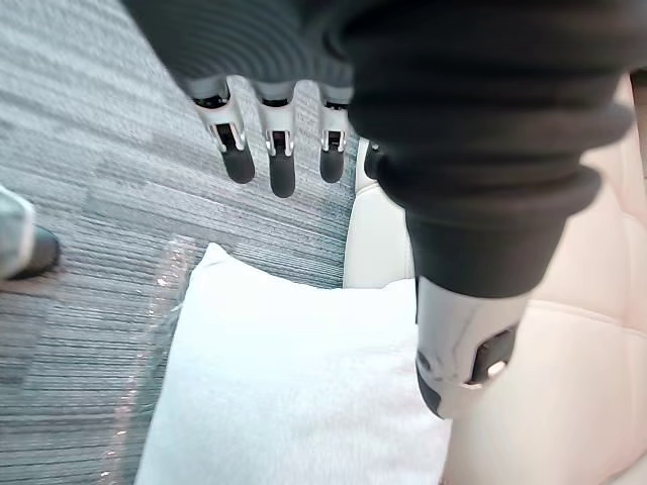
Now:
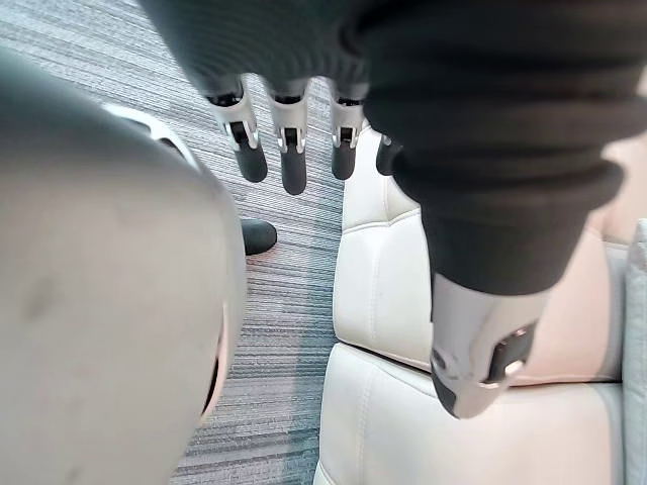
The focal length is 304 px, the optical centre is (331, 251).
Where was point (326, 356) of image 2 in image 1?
hidden
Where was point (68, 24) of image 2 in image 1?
[30, 27]
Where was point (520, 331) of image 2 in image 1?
on the gripper
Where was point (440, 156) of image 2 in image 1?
on the gripper
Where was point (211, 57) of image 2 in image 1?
on the gripper
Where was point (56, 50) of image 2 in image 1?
[9, 56]
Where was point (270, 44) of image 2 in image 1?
on the gripper
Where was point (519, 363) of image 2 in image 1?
on the gripper
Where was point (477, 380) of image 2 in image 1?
on the gripper
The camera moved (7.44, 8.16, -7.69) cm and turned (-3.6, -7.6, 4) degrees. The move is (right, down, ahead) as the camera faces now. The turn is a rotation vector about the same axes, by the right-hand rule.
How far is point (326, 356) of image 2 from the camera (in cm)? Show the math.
In image 1: hidden, so can't triangulate
Depth ≈ 62.5 cm
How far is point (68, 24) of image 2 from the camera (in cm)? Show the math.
In image 1: (30, 27)
Lens distortion: too large to triangulate
Depth ≈ 48.4 cm
